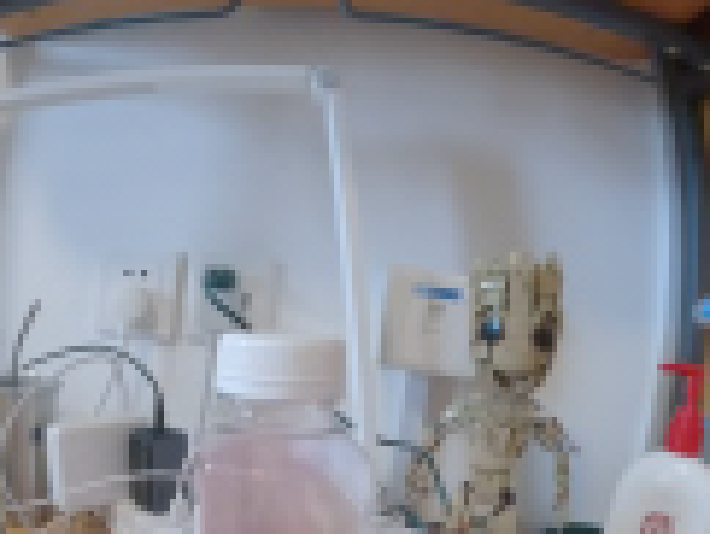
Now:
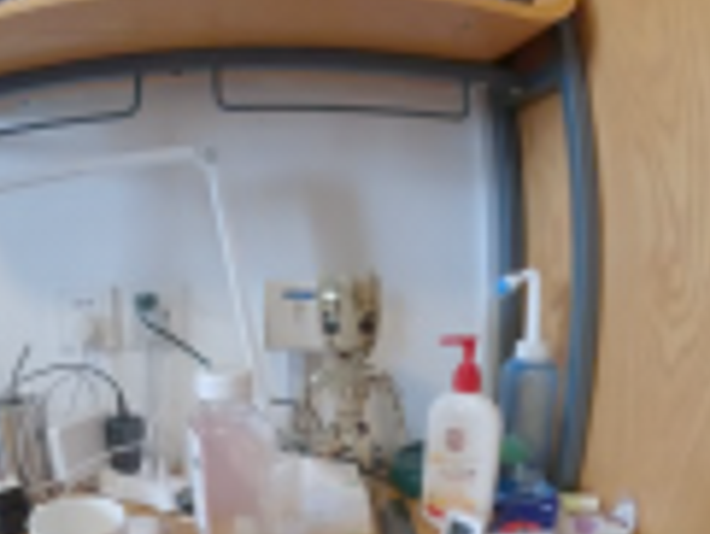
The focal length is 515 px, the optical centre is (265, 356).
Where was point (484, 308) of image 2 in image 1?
[659, 348]
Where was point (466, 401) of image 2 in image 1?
[677, 470]
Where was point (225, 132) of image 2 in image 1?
[352, 72]
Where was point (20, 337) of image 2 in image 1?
[52, 306]
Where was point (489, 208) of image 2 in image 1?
[674, 217]
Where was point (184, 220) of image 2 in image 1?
[287, 175]
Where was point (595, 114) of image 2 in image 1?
out of view
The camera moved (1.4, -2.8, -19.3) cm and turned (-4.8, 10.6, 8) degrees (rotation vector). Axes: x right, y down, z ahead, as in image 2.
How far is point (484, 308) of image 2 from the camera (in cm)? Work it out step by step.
In image 1: (659, 348)
Lens distortion: too large to triangulate
Depth ≈ 67.1 cm
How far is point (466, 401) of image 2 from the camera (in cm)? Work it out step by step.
In image 1: (677, 470)
Lens distortion: too large to triangulate
Depth ≈ 44.8 cm
